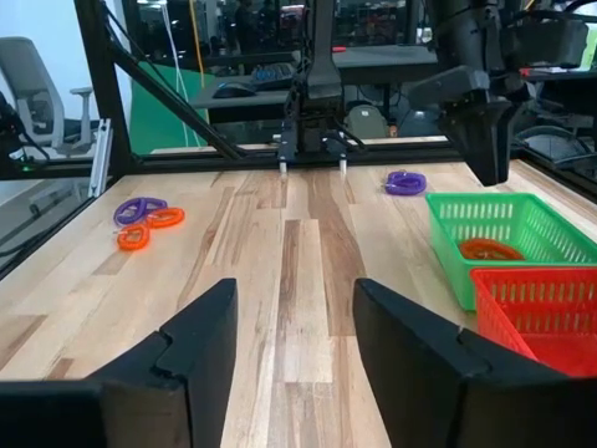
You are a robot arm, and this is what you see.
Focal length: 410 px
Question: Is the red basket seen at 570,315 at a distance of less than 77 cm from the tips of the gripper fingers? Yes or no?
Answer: Yes

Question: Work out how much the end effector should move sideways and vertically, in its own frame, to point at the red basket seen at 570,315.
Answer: 23.2 cm right, 11.9 cm down

